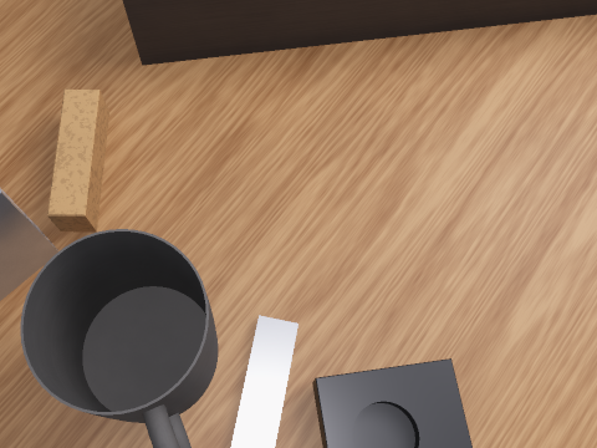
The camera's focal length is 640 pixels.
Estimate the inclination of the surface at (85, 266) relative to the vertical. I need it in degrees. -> 1°
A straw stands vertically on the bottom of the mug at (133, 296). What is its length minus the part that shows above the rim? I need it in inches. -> 3.4 inches
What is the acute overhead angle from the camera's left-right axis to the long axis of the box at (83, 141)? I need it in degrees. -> 90°
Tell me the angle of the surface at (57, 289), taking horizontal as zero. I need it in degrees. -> 90°
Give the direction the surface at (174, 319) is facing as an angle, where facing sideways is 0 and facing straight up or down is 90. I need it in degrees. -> 90°
